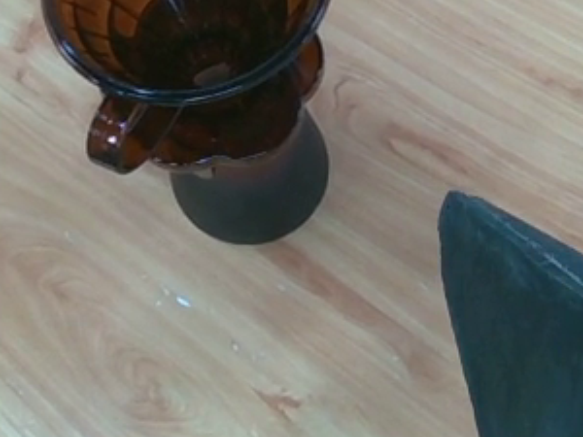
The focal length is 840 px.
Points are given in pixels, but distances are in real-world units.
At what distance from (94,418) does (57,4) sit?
0.242 meters

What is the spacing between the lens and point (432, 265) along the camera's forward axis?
0.462m

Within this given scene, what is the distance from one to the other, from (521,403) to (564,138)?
38.7 centimetres

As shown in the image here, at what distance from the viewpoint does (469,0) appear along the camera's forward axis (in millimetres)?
513

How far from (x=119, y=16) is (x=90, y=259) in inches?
7.49

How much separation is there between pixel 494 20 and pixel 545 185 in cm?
10.8

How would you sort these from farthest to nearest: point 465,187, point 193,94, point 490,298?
point 465,187, point 193,94, point 490,298

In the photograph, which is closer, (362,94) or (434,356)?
(434,356)

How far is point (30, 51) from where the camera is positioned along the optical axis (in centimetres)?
52.2

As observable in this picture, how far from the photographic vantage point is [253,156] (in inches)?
13.17

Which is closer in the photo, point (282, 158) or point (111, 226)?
point (282, 158)

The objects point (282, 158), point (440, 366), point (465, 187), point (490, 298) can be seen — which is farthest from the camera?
point (465, 187)

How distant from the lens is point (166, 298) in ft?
1.523

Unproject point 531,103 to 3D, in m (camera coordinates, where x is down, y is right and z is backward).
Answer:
(-0.066, 0.135, -0.488)

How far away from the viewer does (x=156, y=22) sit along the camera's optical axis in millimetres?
339

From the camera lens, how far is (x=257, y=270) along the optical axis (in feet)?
1.530

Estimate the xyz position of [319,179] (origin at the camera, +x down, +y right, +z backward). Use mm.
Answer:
(-22, 14, -467)

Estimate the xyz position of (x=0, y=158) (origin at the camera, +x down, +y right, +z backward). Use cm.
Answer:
(-3.7, -18.0, -49.8)

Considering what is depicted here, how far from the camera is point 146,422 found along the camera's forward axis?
44.3 cm

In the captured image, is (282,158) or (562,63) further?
(562,63)

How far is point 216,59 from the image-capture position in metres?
0.362

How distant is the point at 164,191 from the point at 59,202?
64 millimetres

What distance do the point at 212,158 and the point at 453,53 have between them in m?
0.224
